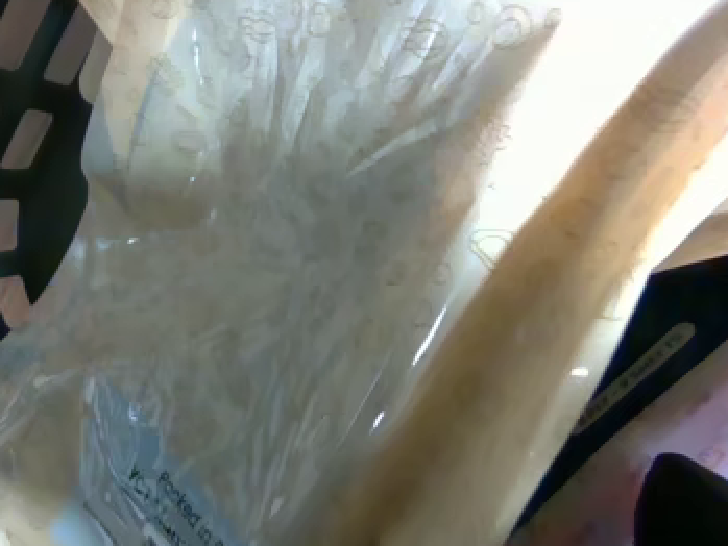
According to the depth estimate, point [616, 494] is 92 millimeters from the camera.
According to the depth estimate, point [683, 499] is 82 millimeters from the camera.
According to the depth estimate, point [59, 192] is 197 millimeters from the camera.
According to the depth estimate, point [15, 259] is 194 millimeters from the camera.
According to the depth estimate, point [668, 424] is 107 millimeters from the camera.
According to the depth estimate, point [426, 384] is 88 millimeters from the camera.
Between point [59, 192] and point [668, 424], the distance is 170 millimeters.
